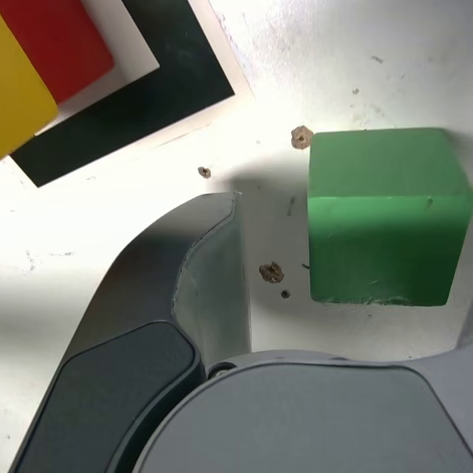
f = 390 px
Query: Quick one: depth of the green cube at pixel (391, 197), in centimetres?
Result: ~9.8 cm
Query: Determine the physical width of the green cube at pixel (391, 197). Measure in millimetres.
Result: ~39 mm
